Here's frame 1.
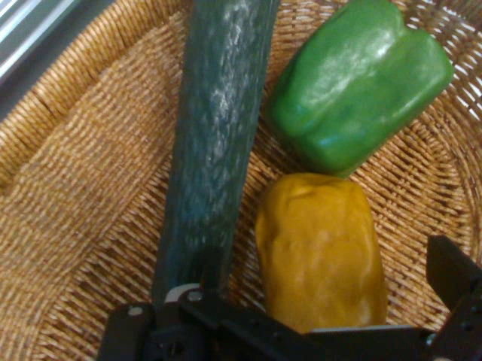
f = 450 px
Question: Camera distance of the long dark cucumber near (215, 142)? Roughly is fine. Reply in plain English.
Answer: 7 inches.

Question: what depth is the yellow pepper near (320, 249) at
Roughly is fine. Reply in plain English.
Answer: Its depth is about 8 inches.

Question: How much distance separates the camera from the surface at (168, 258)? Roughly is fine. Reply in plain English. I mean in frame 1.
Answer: Around 7 inches.

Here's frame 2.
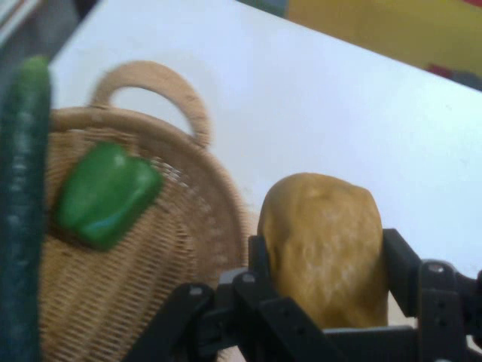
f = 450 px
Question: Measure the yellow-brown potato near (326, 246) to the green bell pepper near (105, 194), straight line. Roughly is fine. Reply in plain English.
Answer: 10 inches or so.

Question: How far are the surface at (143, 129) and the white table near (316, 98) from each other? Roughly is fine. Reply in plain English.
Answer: I'd say 8 inches.

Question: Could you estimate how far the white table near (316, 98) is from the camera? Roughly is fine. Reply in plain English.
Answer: The depth is 20 inches.

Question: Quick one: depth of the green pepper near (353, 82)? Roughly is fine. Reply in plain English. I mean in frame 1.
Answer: Maybe 8 inches.

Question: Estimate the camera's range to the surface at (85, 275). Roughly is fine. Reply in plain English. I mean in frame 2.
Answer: About 15 inches from the camera.

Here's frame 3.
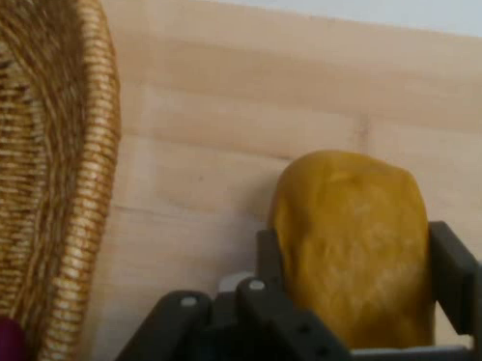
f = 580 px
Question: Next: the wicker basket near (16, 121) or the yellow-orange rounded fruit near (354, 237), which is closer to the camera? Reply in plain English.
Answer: The yellow-orange rounded fruit sits closer.

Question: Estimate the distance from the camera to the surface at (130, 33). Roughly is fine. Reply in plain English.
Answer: I'd estimate 10 inches.

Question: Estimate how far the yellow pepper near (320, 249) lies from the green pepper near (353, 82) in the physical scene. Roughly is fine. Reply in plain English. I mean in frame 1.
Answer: I get 3 inches.

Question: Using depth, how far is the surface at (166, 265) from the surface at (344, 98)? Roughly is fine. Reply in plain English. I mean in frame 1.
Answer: Roughly 4 inches in a straight line.

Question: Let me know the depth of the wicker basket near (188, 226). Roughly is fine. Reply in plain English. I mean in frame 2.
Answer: Approximately 17 inches.

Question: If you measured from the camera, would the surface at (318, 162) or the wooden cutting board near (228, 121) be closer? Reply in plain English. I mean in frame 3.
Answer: It looks like the surface at (318, 162) is nearer.

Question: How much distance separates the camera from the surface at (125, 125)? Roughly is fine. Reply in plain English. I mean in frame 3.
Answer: 10 inches.

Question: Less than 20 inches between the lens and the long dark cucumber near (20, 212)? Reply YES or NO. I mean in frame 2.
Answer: YES

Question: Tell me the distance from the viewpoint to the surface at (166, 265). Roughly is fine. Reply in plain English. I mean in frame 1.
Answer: The depth is 8 inches.

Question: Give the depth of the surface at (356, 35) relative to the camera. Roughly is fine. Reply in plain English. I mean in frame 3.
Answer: 10 inches or so.

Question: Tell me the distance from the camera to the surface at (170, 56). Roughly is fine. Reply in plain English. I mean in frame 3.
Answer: Depth: 10 inches.

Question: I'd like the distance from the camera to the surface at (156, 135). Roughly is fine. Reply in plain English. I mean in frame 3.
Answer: That's 10 inches.

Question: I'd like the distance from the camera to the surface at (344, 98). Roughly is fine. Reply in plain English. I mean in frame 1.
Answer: Its depth is about 8 inches.

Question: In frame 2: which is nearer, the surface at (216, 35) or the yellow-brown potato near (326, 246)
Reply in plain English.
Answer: The yellow-brown potato near (326, 246) is closer to the camera.

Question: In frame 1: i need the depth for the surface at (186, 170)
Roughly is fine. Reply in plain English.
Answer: Roughly 7 inches from the viewpoint.

